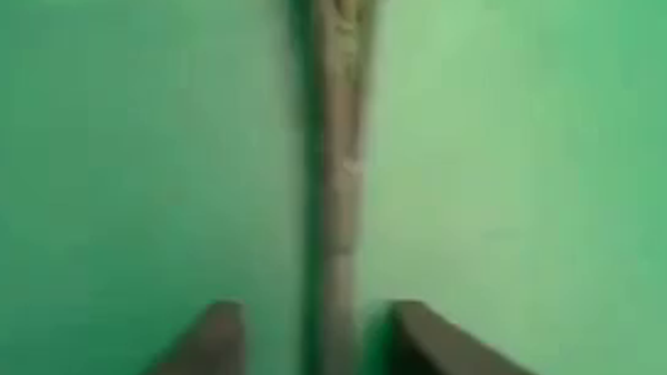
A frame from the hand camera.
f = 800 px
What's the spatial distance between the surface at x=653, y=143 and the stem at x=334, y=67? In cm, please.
4

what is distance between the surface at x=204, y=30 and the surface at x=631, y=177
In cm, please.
6

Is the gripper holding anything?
No, it looks open, with a thin brownish object between its fingers.

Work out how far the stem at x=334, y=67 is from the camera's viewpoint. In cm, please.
10

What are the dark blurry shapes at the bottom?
Gripper fingertips

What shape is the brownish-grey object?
Long, thin and straight

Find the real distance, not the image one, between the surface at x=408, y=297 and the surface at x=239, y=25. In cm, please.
4

